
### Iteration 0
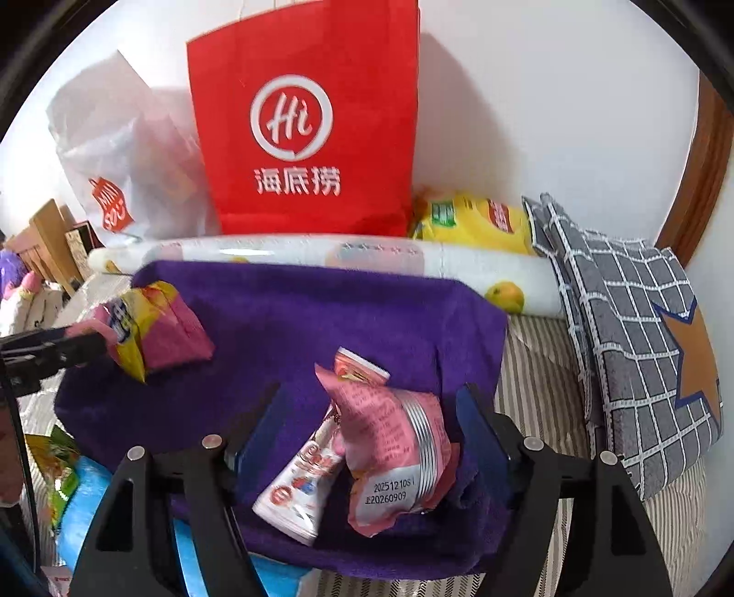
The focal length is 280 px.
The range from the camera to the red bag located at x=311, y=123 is 20.3 centimeters.
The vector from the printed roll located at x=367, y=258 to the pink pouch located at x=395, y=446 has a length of 16.1 centimeters.
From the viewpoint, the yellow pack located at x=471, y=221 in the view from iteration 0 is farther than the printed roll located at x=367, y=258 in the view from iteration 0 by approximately 4.7 centimeters.
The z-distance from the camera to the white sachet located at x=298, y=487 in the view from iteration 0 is 12.7 centimeters.

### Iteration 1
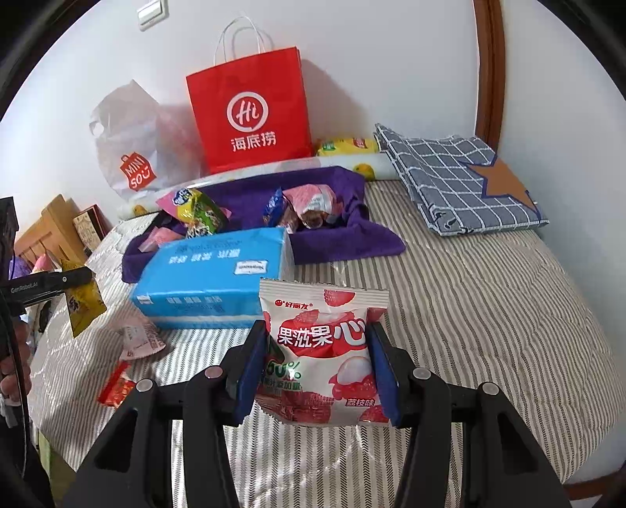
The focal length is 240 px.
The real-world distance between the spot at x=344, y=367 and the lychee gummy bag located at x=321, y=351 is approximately 1.2 centimeters.
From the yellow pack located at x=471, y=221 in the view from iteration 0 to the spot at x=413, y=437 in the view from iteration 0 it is 24.4 centimeters.
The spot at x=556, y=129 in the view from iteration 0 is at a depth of 24.1 centimeters.
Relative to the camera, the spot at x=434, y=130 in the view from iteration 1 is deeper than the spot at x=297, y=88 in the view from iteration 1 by 14.6 centimeters.
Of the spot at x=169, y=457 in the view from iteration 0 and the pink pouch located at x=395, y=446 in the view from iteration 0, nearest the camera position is the spot at x=169, y=457 in the view from iteration 0.
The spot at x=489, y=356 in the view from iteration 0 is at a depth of 18.9 centimeters.
